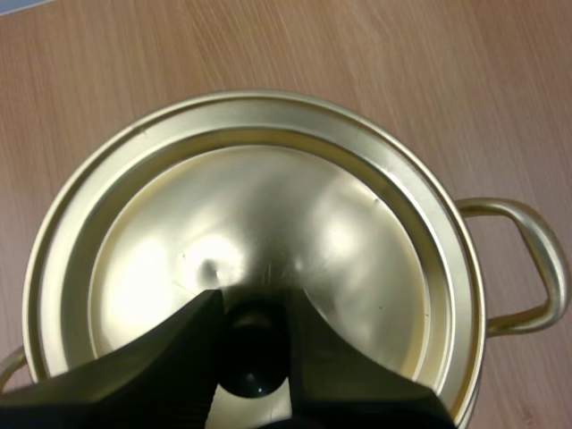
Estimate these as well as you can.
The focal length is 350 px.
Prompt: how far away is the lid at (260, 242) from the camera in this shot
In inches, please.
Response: Roughly 5.6 in.

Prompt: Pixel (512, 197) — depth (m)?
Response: 0.209 m from the camera.

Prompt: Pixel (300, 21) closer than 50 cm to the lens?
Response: Yep

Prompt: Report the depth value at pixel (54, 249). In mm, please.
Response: I'd estimate 134 mm.

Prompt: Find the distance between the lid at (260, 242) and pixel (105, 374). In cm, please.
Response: roughly 8.2 cm

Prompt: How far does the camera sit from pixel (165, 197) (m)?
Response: 0.142 m, roughly.

